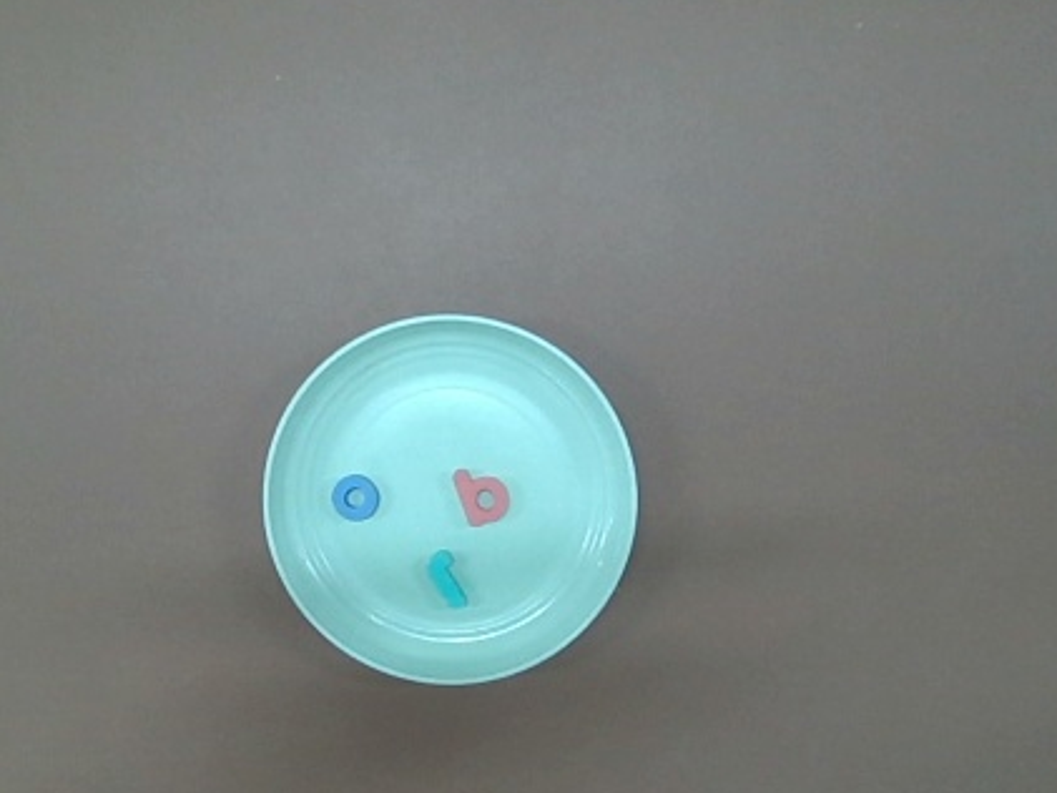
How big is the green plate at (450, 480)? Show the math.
True size ≈ 19.6 cm
Edges: (264, 500), (636, 500)
Size in the image = 636 - 264 = 372 px
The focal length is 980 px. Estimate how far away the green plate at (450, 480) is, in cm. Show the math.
Depth = focal length * true size / size in the image = 980 * 19.6 / 372 = 51.6 cm
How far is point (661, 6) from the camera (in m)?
0.498
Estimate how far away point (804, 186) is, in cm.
51.0
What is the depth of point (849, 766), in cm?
55.5
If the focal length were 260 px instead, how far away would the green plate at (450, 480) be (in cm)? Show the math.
Depth = focal length * true size / size in the image = 260 * 19.6 / 372 = 13.7 cm
